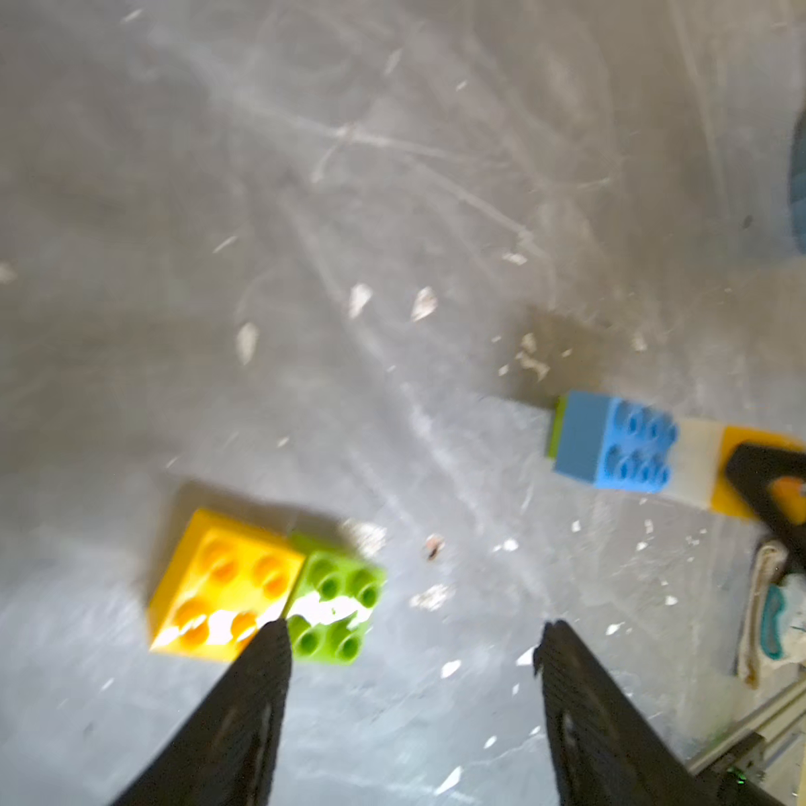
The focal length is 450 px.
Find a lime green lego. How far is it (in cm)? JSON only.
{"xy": [335, 597], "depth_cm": 14.4}
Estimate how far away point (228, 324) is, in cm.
14.0
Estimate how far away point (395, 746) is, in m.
0.194
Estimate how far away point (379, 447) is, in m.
0.176
